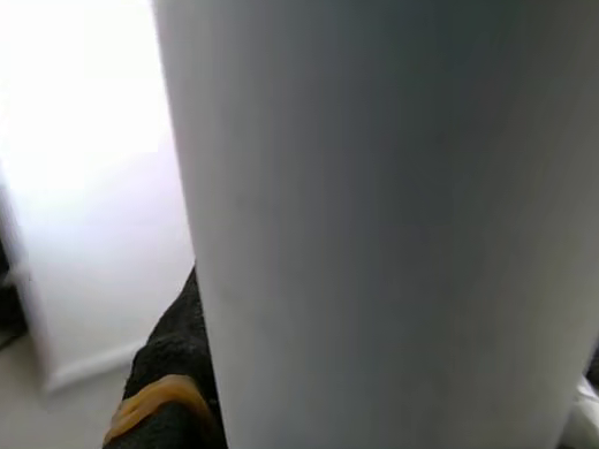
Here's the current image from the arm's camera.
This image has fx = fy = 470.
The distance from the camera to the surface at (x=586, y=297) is 0.057 m.
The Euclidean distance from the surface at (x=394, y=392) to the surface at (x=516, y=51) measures 0.041 m.
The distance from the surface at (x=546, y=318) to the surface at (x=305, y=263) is 0.030 m.
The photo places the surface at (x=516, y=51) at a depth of 0.043 m.
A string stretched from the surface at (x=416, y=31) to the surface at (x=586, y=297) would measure 0.039 m.
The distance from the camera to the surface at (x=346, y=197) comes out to 0.050 m.
